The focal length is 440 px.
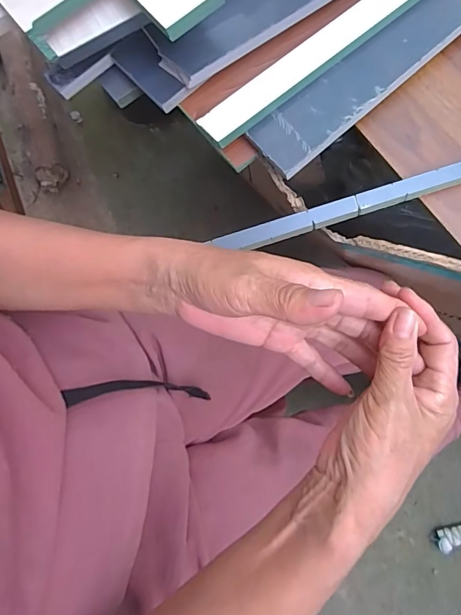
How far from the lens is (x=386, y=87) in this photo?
40.1 cm

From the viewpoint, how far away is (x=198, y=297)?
0.253 meters

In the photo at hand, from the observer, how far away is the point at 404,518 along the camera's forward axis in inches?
35.68

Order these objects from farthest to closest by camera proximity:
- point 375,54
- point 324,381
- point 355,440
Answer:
point 375,54 > point 324,381 > point 355,440

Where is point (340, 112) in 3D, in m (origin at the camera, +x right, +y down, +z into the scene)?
(0.111, -0.198, 0.403)

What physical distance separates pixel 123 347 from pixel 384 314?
9.65 inches

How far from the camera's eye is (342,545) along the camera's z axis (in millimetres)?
248

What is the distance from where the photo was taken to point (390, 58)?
0.397 meters

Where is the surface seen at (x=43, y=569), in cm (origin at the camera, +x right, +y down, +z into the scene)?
(-10.0, 14.1, 30.2)

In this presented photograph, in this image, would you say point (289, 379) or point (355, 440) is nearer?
point (355, 440)

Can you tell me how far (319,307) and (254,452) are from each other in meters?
0.325

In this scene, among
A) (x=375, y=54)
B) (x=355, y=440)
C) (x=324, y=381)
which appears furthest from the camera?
(x=375, y=54)

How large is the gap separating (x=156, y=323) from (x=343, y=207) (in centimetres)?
20.3

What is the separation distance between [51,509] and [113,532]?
0.062 m

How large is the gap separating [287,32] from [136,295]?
338mm

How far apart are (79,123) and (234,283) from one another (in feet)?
3.522

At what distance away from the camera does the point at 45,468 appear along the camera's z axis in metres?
0.310

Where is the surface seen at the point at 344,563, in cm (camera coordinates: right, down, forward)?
(6.1, 12.5, 24.9)

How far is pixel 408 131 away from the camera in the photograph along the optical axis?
41.6 centimetres

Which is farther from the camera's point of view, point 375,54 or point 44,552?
point 375,54

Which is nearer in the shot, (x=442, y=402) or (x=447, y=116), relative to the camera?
(x=442, y=402)

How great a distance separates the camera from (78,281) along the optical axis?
0.301 meters

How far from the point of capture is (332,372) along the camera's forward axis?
29.5 centimetres
